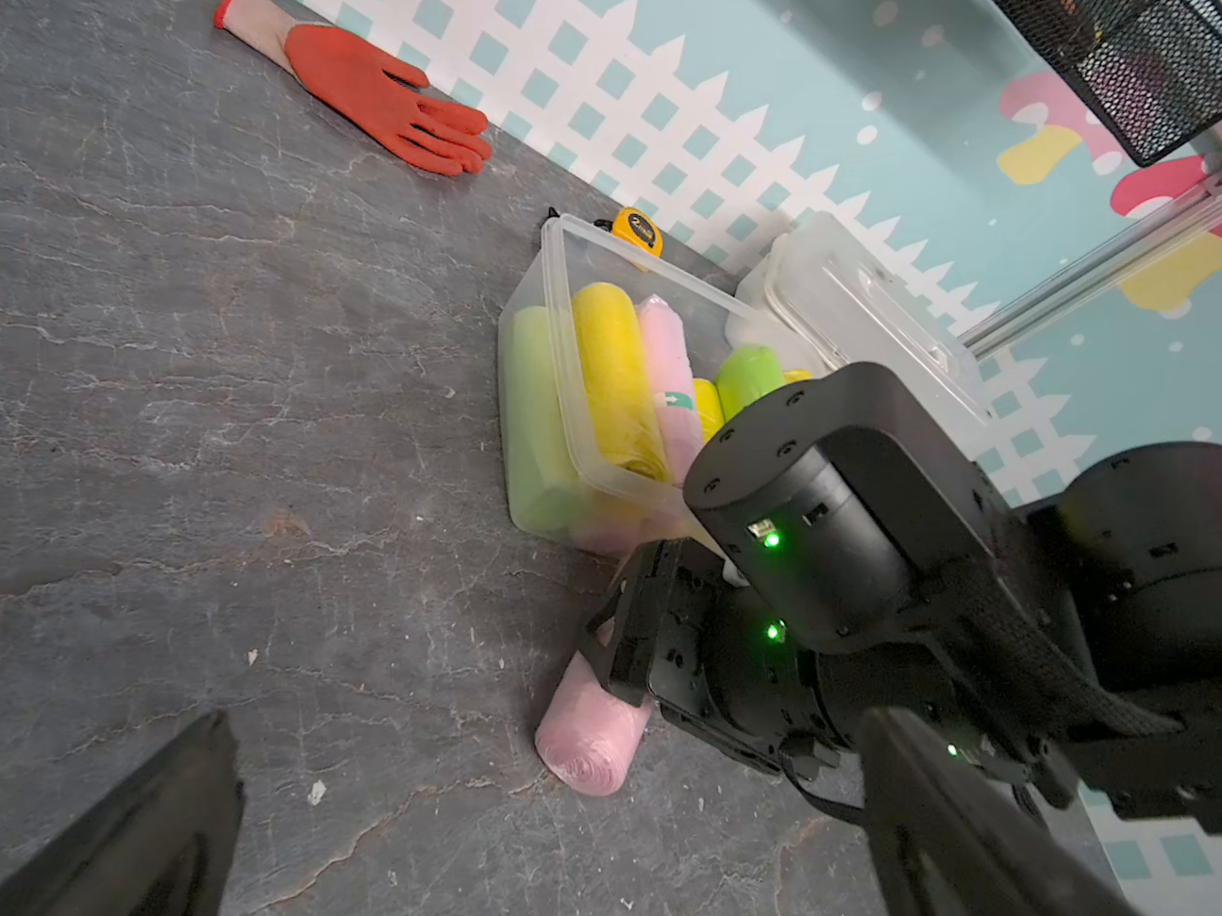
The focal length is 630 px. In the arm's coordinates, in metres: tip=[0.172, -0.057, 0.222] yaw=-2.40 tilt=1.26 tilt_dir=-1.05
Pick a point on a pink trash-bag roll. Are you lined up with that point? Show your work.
Pink trash-bag roll: pixel (583, 726)
Where the gripper would land, going straight down: (224, 895)
Offset right in the image ≈ 0.135 m
Offset up in the image ≈ 0.064 m
Image right, in the arm's axes = (cos(yaw), sin(yaw)) = (cos(-2.40), sin(-2.40)) = (-0.737, -0.675)
Image up, in the arm's axes = (-sin(yaw), cos(yaw)) = (0.675, -0.737)
Move = offset right × image right + offset up × image up = 0.135 × (-0.737, -0.675) + 0.064 × (0.675, -0.737) = (-0.056, -0.138) m
New position = tip + move = (0.172, -0.057) + (-0.056, -0.138) = (0.116, -0.195) m
Distance to move = √((-0.056)² + (-0.138)²) = 0.149 m
Lined up (within 0.02 m)? 0.149 ≥ 0.02, so no
